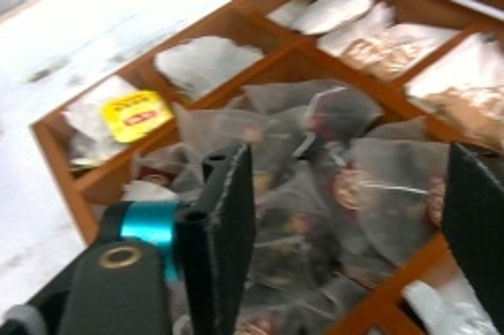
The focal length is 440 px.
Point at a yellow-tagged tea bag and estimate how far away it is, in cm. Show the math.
Position in the image: (137, 112)
Opposite edges: (110, 127), (161, 101)
Span in the image = √((161 − 110)² + (127 − 101)²) = 57 px
Real span ≈ 2.6 cm
Depth = focal length × real span / span in the image = 440 × 2.6 / 57 = 20.1 cm
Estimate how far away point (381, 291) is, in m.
0.131
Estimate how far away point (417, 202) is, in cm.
14.6
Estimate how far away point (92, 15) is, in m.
0.401
